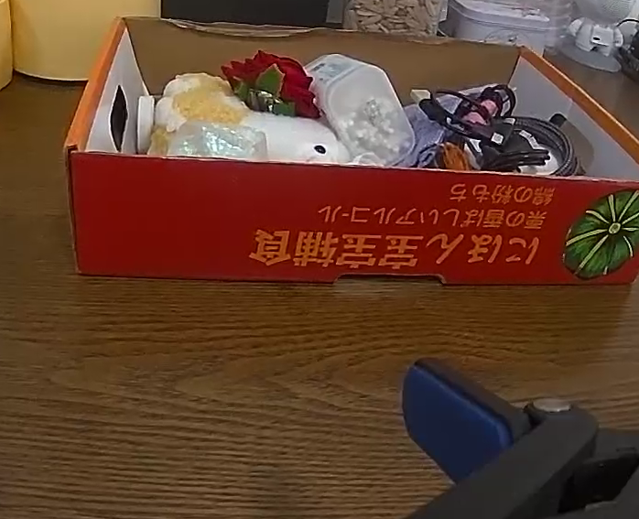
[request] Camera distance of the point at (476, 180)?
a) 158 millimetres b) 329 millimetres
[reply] b) 329 millimetres
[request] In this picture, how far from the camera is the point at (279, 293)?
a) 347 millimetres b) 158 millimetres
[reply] a) 347 millimetres
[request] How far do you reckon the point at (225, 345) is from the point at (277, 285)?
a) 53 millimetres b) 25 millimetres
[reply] a) 53 millimetres
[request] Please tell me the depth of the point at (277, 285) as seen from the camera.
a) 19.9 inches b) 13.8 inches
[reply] b) 13.8 inches
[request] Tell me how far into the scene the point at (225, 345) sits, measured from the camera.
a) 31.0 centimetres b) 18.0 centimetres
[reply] a) 31.0 centimetres
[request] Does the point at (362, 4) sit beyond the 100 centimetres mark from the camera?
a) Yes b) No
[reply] b) No
